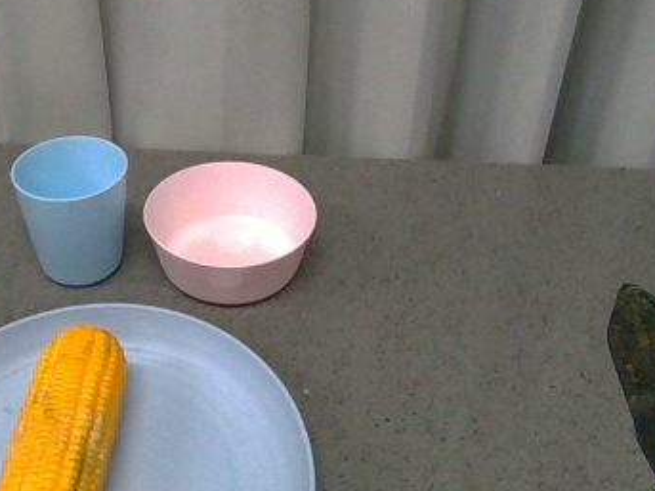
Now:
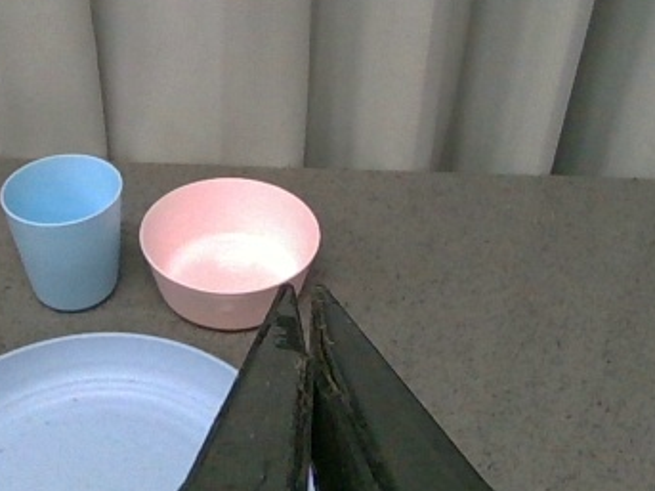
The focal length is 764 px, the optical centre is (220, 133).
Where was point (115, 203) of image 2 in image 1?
[120, 183]
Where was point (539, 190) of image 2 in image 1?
[530, 178]
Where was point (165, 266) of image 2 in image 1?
[168, 243]
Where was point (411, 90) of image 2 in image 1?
[407, 80]
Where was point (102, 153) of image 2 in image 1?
[108, 136]
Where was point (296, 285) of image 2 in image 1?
[293, 264]
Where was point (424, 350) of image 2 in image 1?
[415, 325]
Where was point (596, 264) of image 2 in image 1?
[583, 247]
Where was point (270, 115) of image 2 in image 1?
[270, 103]
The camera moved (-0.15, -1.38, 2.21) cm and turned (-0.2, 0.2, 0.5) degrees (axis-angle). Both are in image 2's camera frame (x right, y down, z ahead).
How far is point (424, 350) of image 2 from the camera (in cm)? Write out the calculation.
Match in image 1: (415, 325)
Lens distortion: small
Without the rotation = (415, 325) rotated by (0.2, -0.2, -0.5) degrees = (414, 320)
Shift in y = 320 - 350 = -30 px
Pixels from centre = 320 - 133 = 187 px
Depth = (focal length × move down - pixels from centre × move ahead) / shift = (764 × (-1.38) - 187 × 2.21) / (-30) = (-1054.32 - 413.27) / (-30) = -1467.59 / (-30) = 48.9 cm
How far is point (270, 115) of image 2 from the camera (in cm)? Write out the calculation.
Match in image 1: (270, 103)
Lens distortion: small
Without the rotation = (270, 103) rotated by (0.2, -0.2, -0.5) degrees = (267, 100)
Shift in y = 100 - 115 = -15 px
Pixels from centre = 100 - 133 = -33 px
Depth = (focal length × move down - pixels from centre × move ahead) / shift = (764 × (-1.38) - (-33) × 2.21) / (-15) = (-1054.32 - (-72.93)) / (-15) = -981.39 / (-15) = 65.4 cm
